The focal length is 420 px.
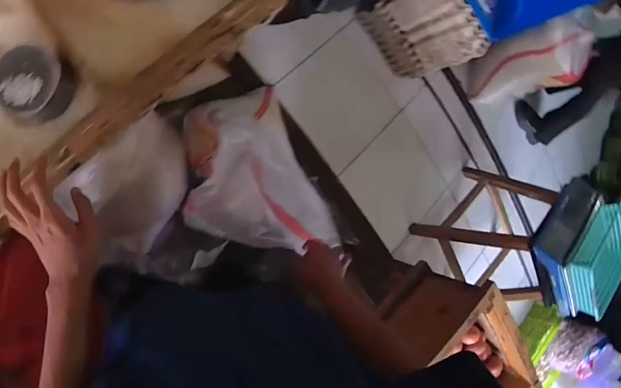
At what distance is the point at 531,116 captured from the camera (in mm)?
1874

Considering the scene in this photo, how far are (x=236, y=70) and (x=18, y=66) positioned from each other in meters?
0.910

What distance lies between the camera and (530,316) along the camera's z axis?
1834 mm

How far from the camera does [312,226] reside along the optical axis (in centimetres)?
83.6

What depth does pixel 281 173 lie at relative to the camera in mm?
849

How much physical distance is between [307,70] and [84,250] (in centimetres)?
173.5

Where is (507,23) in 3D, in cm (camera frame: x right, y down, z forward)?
(74.9, -55.8, 131.2)

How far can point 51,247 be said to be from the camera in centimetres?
39.2

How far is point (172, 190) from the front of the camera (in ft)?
3.688

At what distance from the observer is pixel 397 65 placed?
1616mm

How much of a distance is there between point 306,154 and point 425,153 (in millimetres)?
558

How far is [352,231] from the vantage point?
158.0cm

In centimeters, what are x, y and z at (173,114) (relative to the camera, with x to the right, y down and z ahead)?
(-42.3, -24.7, 124.6)

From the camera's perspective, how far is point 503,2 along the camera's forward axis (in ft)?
4.171

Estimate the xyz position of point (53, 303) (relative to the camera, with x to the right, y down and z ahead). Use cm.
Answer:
(-27.6, 13.3, 39.6)
